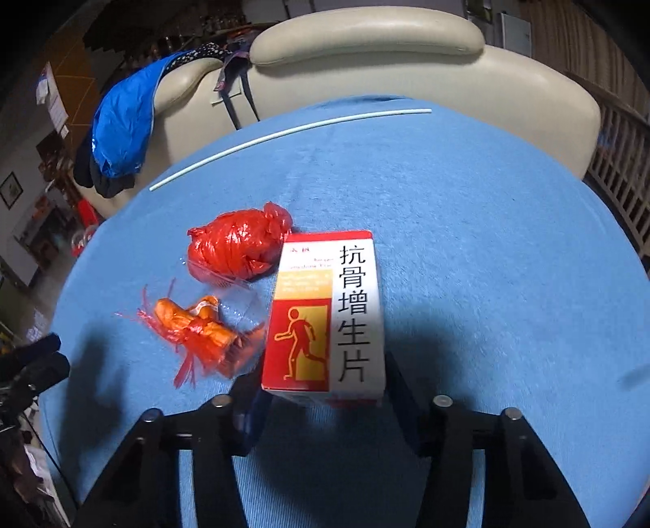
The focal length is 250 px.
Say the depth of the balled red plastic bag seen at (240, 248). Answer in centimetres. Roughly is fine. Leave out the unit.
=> 15
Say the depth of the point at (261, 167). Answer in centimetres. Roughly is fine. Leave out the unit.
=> 30
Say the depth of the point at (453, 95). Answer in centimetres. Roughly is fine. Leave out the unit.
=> 36
